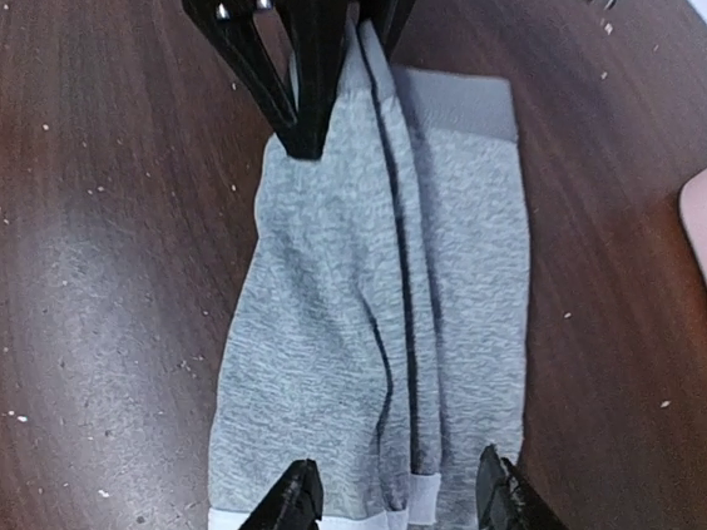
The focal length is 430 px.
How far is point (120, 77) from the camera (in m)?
0.177
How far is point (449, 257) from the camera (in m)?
0.172
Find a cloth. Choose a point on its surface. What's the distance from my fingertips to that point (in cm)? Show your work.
Where the fingertips would meet: pixel (401, 480), depth ≈ 9.2 cm
Cloth: pixel (372, 365), depth ≈ 14.9 cm
Forward = object depth - fingertip depth = 14.9 - 9.2 = 5.7 cm
Right of the fingertips ≈ -1.0 cm
Down from the fingertips ≈ -1.4 cm
Total distance = √(forward² + right² + down²) = √(5.7² + (-1.0)² + (-1.4)²) = 6.0 cm
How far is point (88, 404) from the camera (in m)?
0.137
